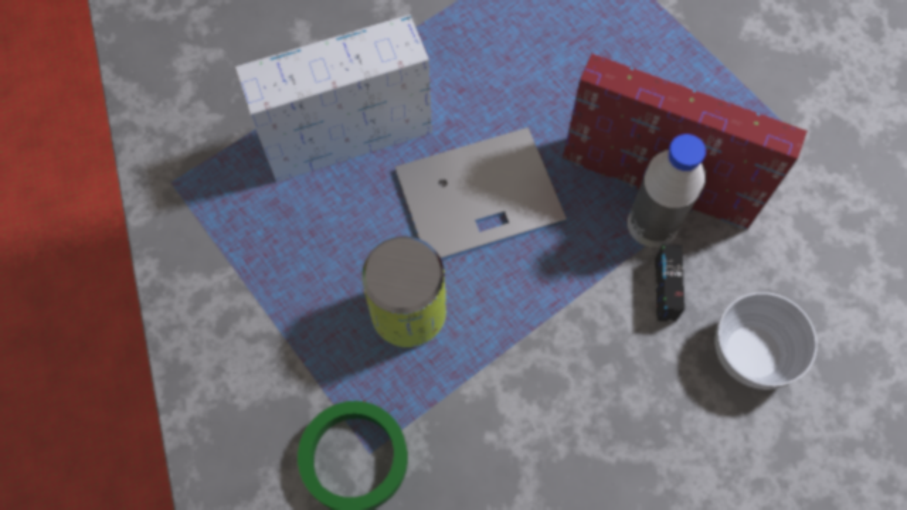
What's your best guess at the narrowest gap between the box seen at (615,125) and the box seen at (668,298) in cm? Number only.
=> 6
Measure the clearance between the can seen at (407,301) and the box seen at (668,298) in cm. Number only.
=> 21
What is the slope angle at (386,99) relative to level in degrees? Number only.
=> 90
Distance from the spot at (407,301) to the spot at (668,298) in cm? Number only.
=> 26
